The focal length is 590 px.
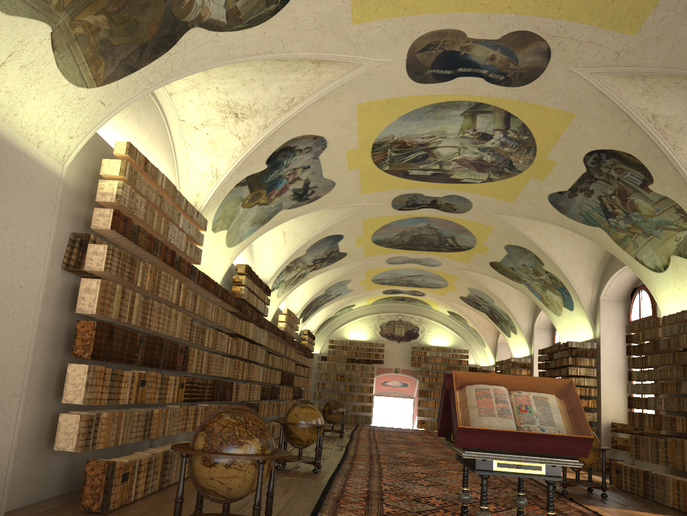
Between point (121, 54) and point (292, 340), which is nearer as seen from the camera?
point (121, 54)

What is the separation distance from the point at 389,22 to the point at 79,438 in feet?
24.2

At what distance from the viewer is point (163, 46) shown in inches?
306

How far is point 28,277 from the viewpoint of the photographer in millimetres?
6935

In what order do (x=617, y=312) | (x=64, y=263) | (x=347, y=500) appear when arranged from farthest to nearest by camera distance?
1. (x=617, y=312)
2. (x=347, y=500)
3. (x=64, y=263)

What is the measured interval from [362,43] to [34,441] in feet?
24.6

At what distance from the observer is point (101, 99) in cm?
758

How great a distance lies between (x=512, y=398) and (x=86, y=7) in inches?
240

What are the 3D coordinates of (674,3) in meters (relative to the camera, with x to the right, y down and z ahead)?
(4.48, -3.60, 8.04)

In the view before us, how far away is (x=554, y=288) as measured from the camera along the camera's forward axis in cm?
2052

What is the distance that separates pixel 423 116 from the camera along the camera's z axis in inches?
492

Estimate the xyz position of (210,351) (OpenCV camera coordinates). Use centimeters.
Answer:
(-332, 203, 1482)

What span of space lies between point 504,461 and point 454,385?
0.86 m

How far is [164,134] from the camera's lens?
11.1 metres

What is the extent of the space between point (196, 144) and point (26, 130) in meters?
5.07

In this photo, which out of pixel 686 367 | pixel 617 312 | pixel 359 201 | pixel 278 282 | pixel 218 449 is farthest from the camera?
pixel 278 282

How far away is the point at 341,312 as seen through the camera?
119ft

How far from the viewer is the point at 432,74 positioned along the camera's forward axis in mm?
10879

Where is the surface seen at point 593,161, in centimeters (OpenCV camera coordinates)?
(533, -231, 1269)

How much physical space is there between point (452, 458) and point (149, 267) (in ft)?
39.5

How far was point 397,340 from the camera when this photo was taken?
36.8m

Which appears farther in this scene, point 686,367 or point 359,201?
point 359,201

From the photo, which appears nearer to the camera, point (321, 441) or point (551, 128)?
point (551, 128)
